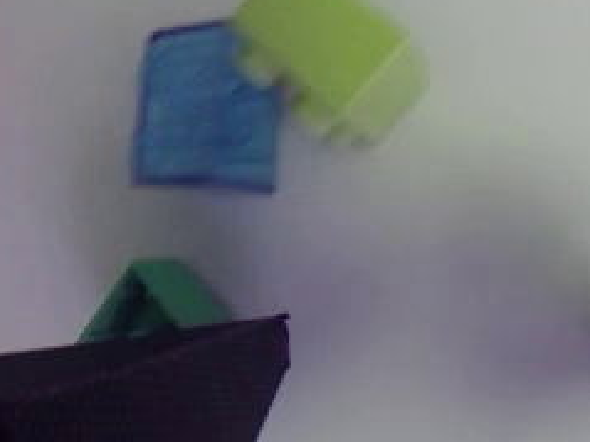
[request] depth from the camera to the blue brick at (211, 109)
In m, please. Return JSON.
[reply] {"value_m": 0.115}
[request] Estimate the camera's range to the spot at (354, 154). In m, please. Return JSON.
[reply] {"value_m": 0.127}
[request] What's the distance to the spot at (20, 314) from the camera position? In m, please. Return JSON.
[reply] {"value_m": 0.166}
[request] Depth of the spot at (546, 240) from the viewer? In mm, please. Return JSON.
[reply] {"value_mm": 112}
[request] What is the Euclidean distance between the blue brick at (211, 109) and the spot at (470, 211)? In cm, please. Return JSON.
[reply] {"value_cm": 5.9}
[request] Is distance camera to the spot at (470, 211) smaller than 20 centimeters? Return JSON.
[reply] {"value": true}
